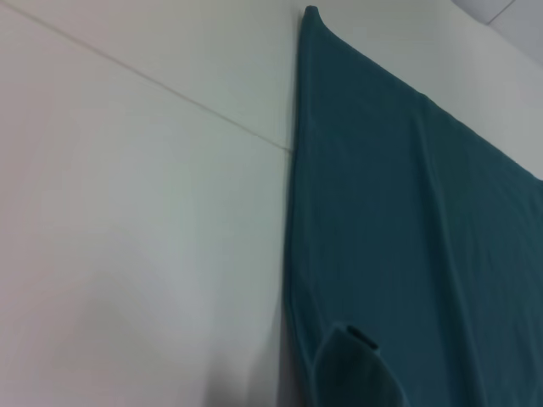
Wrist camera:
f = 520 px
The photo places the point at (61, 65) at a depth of 32.1 cm.
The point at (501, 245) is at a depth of 52.7 cm.
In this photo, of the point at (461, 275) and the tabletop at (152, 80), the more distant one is the point at (461, 275).
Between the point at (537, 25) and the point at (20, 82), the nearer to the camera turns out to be the point at (20, 82).
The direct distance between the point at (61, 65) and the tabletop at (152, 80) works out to 6.2 cm.
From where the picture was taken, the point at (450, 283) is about 42.5 cm away.
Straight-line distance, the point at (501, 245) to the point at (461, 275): 10.0 cm.
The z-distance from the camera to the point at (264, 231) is 34.7 cm.
